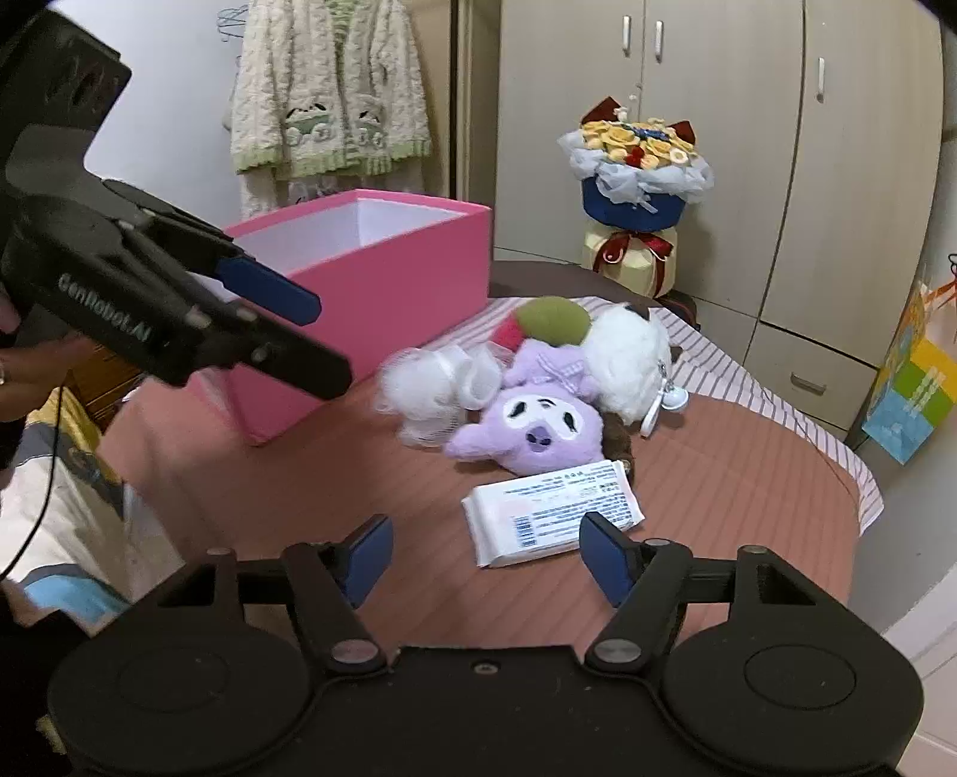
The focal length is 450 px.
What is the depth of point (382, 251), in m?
0.308
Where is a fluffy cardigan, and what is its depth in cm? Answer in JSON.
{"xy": [330, 92], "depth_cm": 84.1}
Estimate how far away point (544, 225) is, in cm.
103.2
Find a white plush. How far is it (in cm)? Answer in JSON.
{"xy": [622, 346], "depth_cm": 29.1}
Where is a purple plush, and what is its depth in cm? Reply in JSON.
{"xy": [536, 430], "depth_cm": 26.6}
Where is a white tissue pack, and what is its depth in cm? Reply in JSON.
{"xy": [523, 519], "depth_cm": 22.4}
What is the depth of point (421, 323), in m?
0.384
